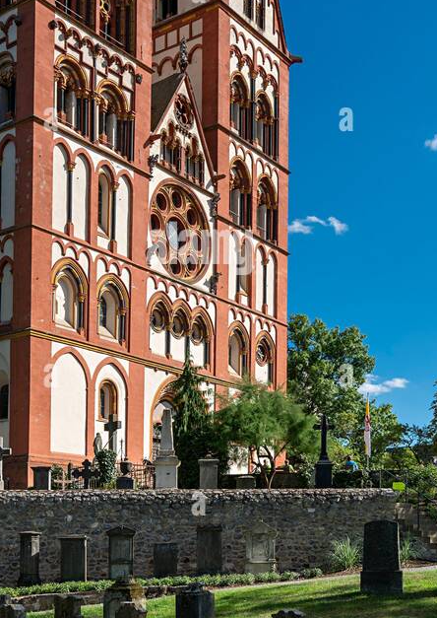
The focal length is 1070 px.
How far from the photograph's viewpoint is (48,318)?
38128mm

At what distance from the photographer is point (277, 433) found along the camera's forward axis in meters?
38.8

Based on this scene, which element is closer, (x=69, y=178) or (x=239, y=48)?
(x=69, y=178)

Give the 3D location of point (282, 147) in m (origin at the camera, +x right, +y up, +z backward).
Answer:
(3.28, 8.24, -54.49)

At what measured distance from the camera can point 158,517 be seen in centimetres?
2860

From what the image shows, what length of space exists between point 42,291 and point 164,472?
26.8ft

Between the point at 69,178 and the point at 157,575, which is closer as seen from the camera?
the point at 157,575

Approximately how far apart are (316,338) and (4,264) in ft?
84.5

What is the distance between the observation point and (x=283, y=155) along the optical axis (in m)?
54.4

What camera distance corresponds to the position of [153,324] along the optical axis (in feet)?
145

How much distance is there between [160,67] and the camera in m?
53.4

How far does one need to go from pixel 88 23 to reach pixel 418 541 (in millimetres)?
24917

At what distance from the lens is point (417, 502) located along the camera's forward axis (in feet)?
100

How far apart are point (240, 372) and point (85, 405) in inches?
438

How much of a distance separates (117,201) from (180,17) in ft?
46.7

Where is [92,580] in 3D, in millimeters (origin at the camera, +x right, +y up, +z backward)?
(-3112, -6650, -26308)

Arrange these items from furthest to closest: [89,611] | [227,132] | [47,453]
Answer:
[227,132] → [47,453] → [89,611]

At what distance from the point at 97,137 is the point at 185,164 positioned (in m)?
6.76

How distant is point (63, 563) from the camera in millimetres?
25759

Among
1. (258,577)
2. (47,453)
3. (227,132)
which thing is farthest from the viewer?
(227,132)

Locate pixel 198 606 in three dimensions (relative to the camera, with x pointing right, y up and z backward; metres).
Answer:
(-0.28, -4.11, -14.84)

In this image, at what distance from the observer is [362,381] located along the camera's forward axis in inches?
2373

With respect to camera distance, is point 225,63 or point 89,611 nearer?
point 89,611
